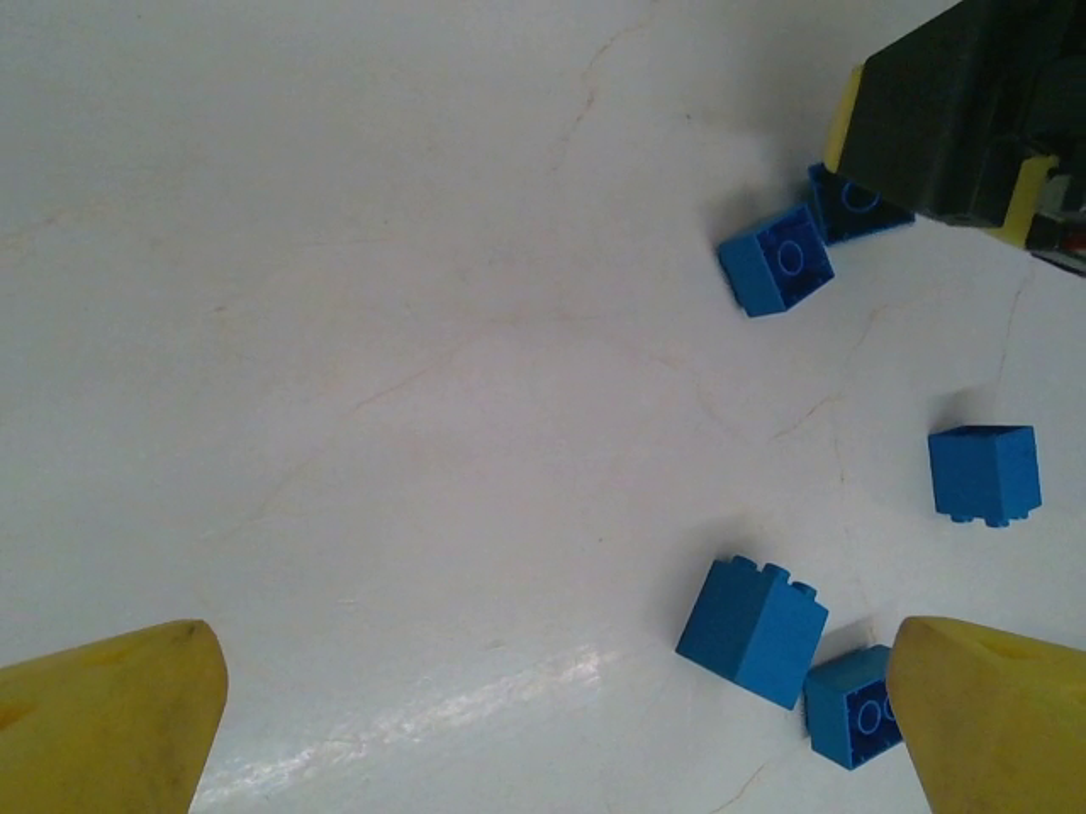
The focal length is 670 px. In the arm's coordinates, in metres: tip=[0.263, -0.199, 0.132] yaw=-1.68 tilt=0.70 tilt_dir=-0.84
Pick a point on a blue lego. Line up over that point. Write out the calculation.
Blue lego: at (755, 626)
Going straight down, the gripper lands at: (361, 544)
Gap right in the image ≈ 0.126 m
Gap up in the image ≈ -0.035 m
Image right, in the arm's axes = (cos(yaw), sin(yaw)) = (cos(-1.68), sin(-1.68)) = (-0.109, -0.994)
Image up, in the arm's axes = (-sin(yaw), cos(yaw)) = (0.994, -0.109)
Move = gap right × image right + gap up × image up = 0.126 × (-0.109, -0.994) + (-0.035) × (0.994, -0.109) = (-0.049, -0.121) m
New position = tip + move = (0.263, -0.199) + (-0.049, -0.121) = (0.214, -0.320) m
Length of the move = √((-0.049)² + (-0.121)²) = 0.131 m
Lined up already (within 0.02 m)? 0.131 ≥ 0.02, so no
